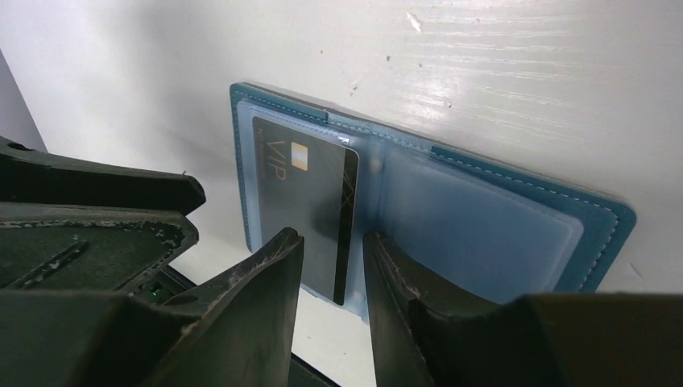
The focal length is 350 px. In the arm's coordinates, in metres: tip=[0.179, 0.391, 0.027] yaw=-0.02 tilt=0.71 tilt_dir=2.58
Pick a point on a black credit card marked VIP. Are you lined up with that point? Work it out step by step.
Black credit card marked VIP: pixel (298, 201)
Going straight down, the gripper lands at: (341, 227)
Error right in the image ≈ -0.024 m
Error up in the image ≈ 0.005 m
Image right, in the arm's axes = (cos(yaw), sin(yaw)) = (cos(-0.02), sin(-0.02)) = (1.000, -0.020)
Image up, in the arm's axes = (-sin(yaw), cos(yaw)) = (0.020, 1.000)
Move = error right · image right + error up · image up = -0.024 · (1.000, -0.020) + 0.005 · (0.020, 1.000) = (-0.024, 0.005) m
New position = tip + move = (0.179, 0.391) + (-0.024, 0.005) = (0.155, 0.396) m
Length of the move = √((-0.024)² + 0.005²) = 0.025 m
Lined up (within 0.02 m)? 0.025 ≥ 0.02, so no
